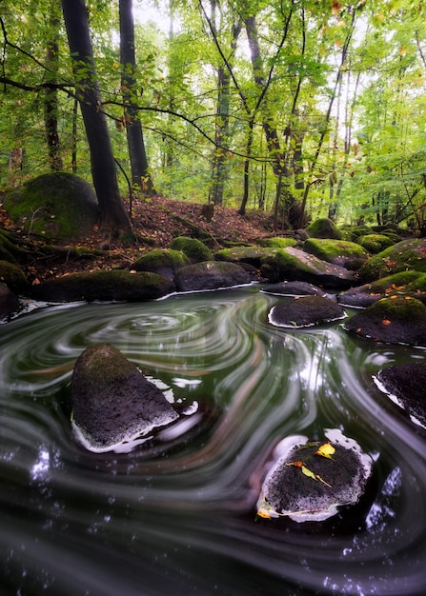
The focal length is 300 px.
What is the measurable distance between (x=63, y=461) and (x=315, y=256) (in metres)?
8.28

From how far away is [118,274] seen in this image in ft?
21.4

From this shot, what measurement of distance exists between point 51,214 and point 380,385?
26.5 feet

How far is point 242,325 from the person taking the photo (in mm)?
5281

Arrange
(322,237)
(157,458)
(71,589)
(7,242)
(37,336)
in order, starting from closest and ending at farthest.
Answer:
1. (71,589)
2. (157,458)
3. (37,336)
4. (7,242)
5. (322,237)

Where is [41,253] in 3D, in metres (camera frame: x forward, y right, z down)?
(6.66, -3.82, -0.99)

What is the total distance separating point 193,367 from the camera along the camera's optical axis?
144 inches

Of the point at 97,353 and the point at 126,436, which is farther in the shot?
the point at 97,353

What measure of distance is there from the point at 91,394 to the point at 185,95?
4.36 metres

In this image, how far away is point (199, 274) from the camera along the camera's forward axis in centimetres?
766

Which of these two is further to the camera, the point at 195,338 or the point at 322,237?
the point at 322,237

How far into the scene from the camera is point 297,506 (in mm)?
1696

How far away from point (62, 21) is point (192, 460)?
46.2ft

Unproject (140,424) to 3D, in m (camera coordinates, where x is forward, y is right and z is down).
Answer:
(2.35, -0.57, 0.99)

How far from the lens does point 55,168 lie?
9891 mm

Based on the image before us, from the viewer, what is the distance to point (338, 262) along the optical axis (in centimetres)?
866

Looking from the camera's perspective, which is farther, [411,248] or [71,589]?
[411,248]

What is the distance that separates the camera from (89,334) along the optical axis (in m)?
4.69

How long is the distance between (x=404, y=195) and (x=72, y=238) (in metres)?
11.6

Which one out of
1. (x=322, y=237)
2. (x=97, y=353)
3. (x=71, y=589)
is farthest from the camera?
(x=322, y=237)

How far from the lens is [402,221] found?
49.9 ft

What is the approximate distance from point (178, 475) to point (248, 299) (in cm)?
520

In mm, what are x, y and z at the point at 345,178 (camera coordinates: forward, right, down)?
(13047, 5783, -5221)
